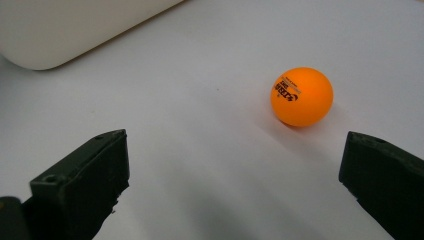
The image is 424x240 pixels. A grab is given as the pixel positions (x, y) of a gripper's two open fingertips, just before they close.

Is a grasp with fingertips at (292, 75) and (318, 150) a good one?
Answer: Yes

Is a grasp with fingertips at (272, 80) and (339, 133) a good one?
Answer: Yes

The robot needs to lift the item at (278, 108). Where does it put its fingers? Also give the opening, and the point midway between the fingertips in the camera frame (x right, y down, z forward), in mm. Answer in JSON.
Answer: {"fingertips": [[251, 102], [342, 116]], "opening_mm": 62, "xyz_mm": [60, -8, 155]}

